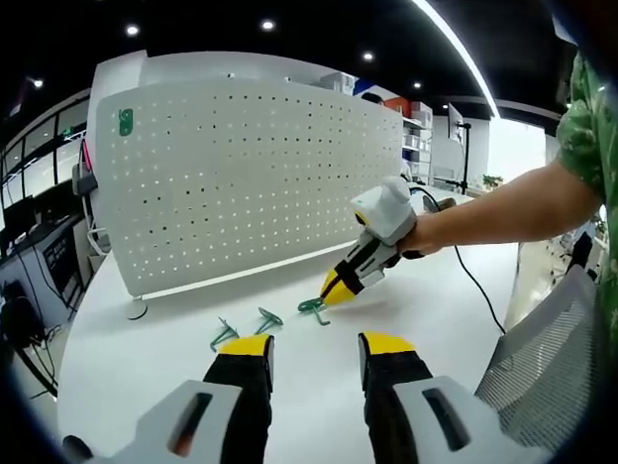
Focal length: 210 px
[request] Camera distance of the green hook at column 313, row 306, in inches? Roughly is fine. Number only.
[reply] 12
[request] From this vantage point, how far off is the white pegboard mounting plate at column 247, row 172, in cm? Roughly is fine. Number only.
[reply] 34
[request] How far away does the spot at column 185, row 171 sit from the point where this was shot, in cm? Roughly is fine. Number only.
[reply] 28
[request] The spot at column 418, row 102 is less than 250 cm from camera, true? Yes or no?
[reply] No.
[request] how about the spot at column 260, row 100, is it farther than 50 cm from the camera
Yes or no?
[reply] No.
